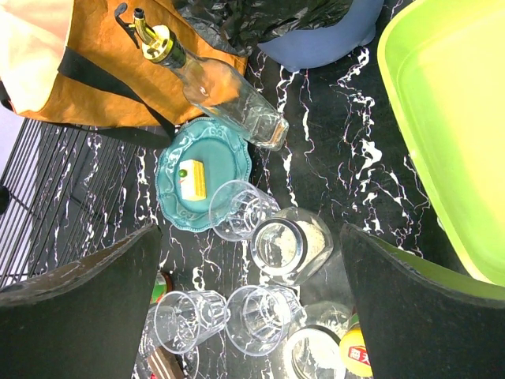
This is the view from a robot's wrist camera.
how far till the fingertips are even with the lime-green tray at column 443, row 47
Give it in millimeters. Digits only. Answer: 326
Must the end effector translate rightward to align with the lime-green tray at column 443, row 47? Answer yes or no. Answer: yes
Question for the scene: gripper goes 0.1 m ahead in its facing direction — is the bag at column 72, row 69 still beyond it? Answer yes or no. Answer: yes
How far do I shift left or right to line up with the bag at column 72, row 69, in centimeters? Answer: left by 21.9
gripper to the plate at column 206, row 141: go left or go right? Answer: left
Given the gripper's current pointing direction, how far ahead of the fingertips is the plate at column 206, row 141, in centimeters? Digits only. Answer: 35.3
